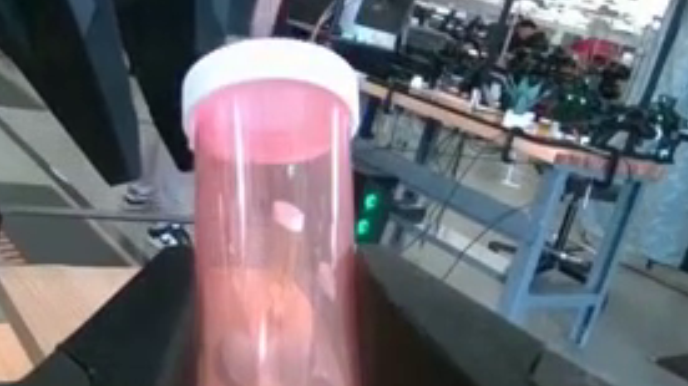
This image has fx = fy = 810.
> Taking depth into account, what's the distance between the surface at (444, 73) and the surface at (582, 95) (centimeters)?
60.9 cm.
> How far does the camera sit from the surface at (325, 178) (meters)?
0.111 m.
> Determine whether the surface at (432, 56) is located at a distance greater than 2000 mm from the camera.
Yes.
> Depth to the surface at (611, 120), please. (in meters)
3.357 m.
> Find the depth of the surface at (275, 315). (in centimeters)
10.1 cm.
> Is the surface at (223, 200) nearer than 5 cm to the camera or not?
No.
